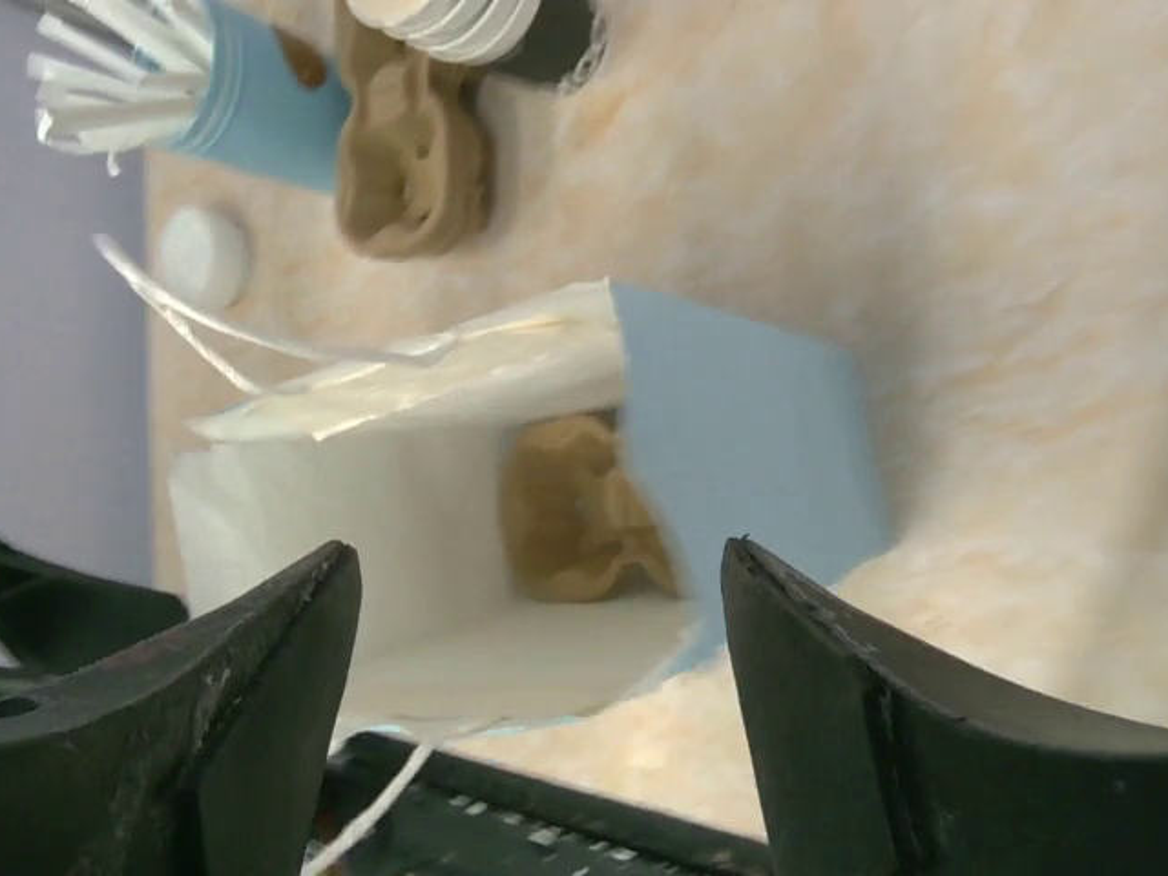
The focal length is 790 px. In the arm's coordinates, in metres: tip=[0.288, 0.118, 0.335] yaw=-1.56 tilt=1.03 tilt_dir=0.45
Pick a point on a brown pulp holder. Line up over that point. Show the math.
Brown pulp holder: pixel (438, 190)
Where the gripper would land: (907, 495)
Gap right in the picture ≈ -0.265 m
Gap up in the picture ≈ 0.190 m
Picture right, in the arm's axes = (cos(yaw), sin(yaw)) = (cos(-1.56), sin(-1.56)) = (0.011, -1.000)
Picture up, in the arm's axes = (-sin(yaw), cos(yaw)) = (1.000, 0.011)
Move = gap right × picture right + gap up × picture up = -0.265 × (0.011, -1.000) + 0.190 × (1.000, 0.011) = (0.187, 0.267) m
New position = tip + move = (0.288, 0.118) + (0.187, 0.267) = (0.475, 0.385) m
Length of the move = √(0.187² + 0.267²) = 0.326 m
Lined up already (within 0.02 m)? 0.326 ≥ 0.02, so no
